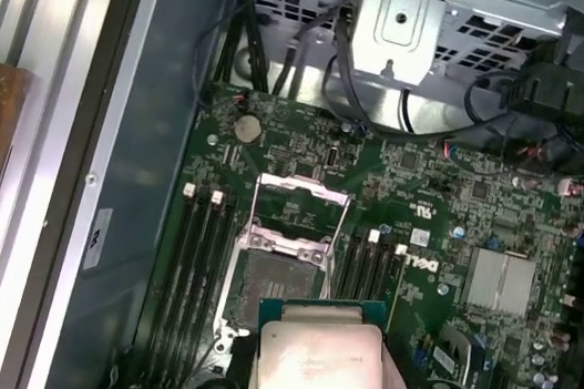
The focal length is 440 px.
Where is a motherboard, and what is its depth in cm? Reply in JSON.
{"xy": [295, 204], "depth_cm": 32.7}
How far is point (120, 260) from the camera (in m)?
0.257
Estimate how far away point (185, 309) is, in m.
0.318
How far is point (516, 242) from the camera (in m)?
0.329
